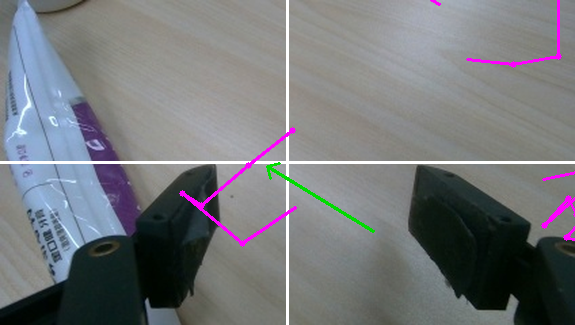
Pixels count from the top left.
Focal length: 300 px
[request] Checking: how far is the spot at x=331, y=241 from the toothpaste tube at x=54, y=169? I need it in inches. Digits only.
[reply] 4.5
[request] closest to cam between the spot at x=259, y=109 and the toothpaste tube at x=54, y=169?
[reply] toothpaste tube at x=54, y=169
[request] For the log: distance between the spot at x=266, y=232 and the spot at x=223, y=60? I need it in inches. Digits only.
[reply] 4.2
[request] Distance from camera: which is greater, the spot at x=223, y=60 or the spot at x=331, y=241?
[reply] spot at x=223, y=60
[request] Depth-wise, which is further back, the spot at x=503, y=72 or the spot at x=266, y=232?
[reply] spot at x=503, y=72
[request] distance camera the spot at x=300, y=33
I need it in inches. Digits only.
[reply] 7.0
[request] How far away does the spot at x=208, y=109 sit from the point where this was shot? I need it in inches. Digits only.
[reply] 6.2
